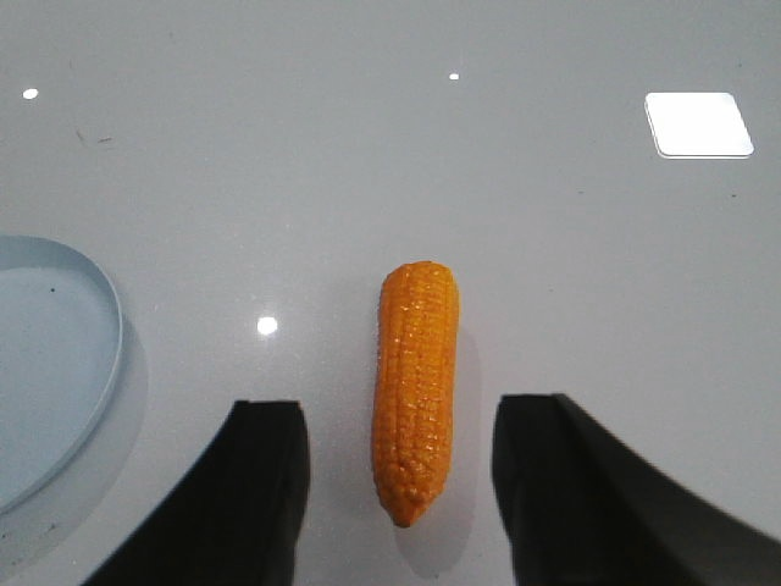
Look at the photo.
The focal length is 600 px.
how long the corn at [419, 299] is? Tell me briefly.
The length of the corn at [419, 299] is about 0.136m.

